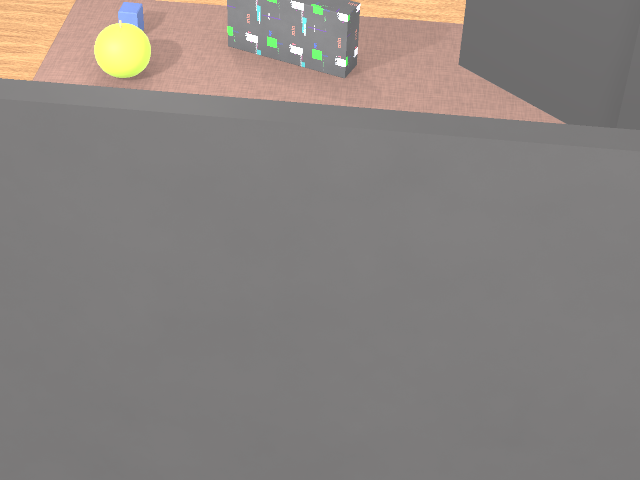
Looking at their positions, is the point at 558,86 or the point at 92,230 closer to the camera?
the point at 92,230

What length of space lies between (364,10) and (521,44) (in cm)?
215.3

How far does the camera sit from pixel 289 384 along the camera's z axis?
75.1cm

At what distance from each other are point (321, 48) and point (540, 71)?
314 millimetres

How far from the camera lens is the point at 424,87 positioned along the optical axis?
151.7cm

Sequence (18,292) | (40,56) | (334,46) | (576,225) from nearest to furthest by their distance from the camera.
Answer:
(576,225) → (18,292) → (334,46) → (40,56)

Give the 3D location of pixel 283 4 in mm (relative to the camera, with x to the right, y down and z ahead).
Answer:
(-46, -296, 1502)

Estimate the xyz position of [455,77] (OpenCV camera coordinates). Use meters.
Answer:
(0.175, -0.209, 1.538)

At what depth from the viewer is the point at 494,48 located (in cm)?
136.2

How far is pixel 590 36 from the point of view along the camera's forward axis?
1250 millimetres

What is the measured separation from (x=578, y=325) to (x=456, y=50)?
3.104 ft

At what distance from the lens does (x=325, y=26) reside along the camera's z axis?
149.4 centimetres

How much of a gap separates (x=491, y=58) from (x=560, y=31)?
0.113 metres

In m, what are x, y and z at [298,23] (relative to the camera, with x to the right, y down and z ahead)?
(-0.027, -0.274, 1.509)

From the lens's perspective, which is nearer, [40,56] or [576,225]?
[576,225]

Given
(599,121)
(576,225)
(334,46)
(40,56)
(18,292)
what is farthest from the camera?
(40,56)

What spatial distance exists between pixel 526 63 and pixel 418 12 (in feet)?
7.049

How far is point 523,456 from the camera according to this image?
771 mm

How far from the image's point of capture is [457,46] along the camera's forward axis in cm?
159.9

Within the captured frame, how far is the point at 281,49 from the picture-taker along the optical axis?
5.067ft

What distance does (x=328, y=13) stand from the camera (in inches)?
58.28

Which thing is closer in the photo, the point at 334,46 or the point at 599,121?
the point at 599,121

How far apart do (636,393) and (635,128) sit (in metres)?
0.554
